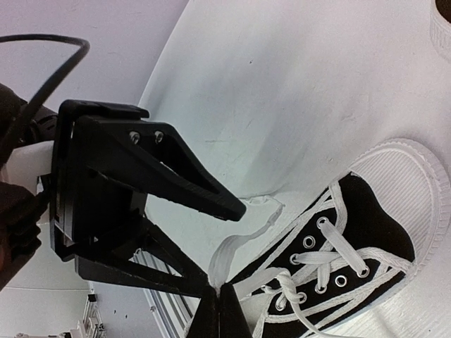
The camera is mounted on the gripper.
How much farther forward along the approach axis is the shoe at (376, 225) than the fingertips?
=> It's 37 mm.
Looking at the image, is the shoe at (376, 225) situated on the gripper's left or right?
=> From what I can see, right.
